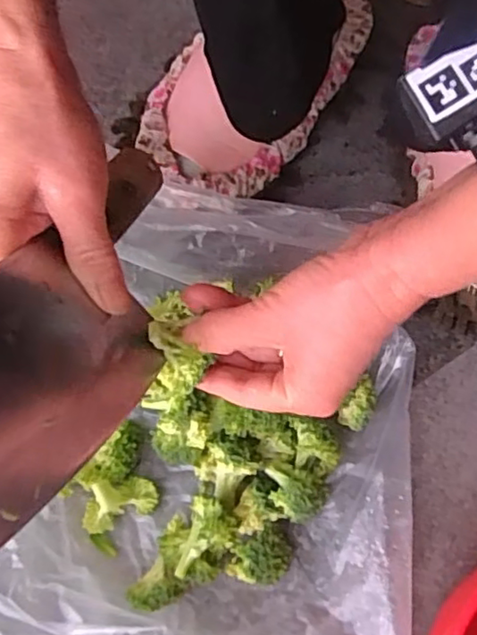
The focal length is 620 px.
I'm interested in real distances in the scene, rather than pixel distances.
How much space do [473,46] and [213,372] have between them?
196 millimetres

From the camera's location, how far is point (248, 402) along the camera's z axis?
31.4 cm

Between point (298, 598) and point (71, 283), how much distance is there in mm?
230

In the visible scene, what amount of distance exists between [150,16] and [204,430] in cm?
35.6

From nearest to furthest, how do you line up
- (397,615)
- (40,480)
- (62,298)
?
(40,480) < (62,298) < (397,615)

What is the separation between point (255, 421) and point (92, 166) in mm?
178

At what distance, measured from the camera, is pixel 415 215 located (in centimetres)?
25.7

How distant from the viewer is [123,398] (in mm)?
284

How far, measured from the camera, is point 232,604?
1.224ft

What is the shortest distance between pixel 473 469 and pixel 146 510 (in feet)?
0.692

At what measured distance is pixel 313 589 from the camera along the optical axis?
37.0 cm

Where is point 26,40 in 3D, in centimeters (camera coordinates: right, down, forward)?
(-8.3, -11.1, 26.9)

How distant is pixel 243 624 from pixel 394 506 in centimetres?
11.5

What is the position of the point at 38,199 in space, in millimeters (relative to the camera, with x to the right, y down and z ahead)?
(-82, -49, 277)

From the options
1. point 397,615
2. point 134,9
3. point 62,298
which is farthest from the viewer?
point 134,9

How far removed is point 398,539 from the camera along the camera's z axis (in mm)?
358

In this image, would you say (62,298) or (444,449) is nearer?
(62,298)

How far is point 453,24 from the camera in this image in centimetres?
25.2

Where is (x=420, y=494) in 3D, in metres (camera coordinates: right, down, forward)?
(0.119, 0.115, 0.383)

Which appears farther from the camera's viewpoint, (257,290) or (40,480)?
(257,290)

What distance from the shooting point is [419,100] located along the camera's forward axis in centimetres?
25.0

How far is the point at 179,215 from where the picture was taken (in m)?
0.362

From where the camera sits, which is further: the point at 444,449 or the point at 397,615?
the point at 444,449
